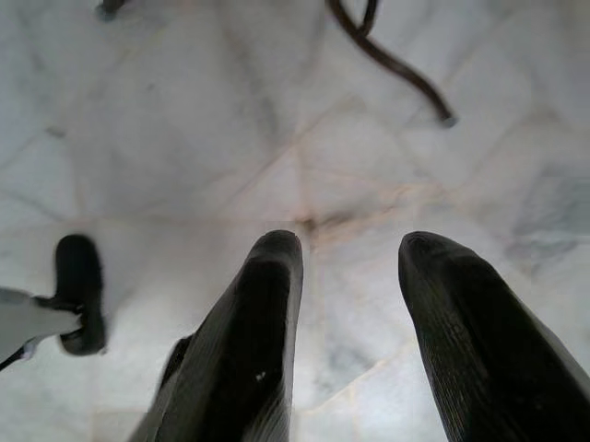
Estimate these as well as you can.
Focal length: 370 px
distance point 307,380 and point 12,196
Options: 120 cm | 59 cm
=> 59 cm
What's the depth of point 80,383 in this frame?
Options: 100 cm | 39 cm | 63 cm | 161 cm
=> 63 cm
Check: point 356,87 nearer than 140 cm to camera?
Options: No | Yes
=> Yes
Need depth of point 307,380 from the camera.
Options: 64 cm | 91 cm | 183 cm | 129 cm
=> 64 cm
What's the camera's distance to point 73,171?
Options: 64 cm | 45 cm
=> 64 cm
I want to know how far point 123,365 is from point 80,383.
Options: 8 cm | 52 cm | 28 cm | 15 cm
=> 8 cm
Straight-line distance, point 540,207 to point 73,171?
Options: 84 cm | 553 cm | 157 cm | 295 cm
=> 84 cm
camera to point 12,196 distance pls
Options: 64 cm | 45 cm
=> 64 cm
